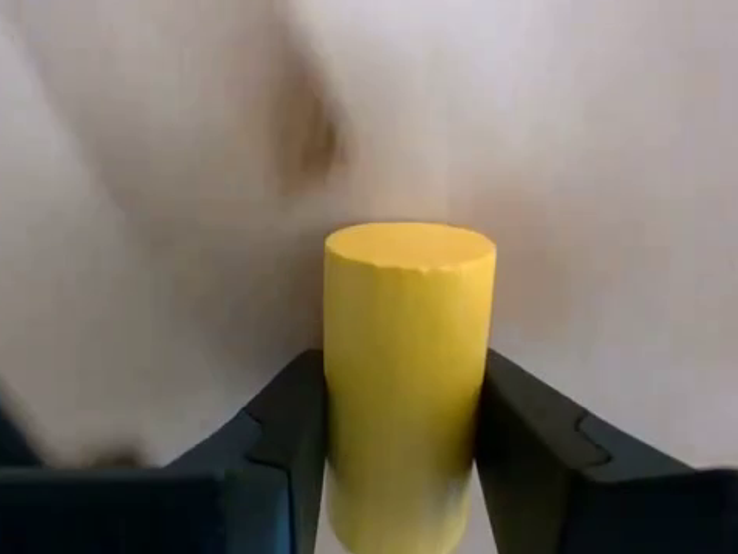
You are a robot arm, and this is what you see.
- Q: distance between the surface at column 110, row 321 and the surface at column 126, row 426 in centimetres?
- Around 2.5 cm.
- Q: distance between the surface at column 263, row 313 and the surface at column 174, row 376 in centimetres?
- Around 2.5 cm.
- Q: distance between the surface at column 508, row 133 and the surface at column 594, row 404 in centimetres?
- Around 6.6 cm.
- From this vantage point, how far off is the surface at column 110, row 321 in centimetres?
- Around 10.2 cm.
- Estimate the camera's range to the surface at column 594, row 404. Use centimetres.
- Around 11.8 cm.
